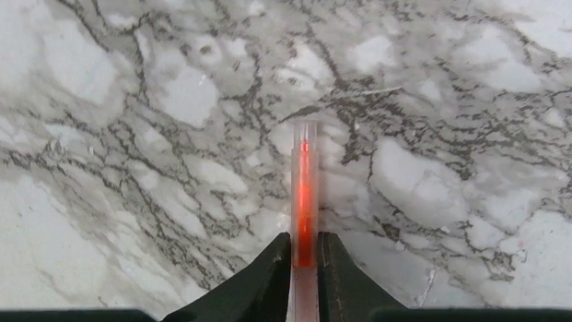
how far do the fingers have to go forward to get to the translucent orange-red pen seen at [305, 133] 2.7 centimeters.
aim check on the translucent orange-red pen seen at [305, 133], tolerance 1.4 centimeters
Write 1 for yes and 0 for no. 0
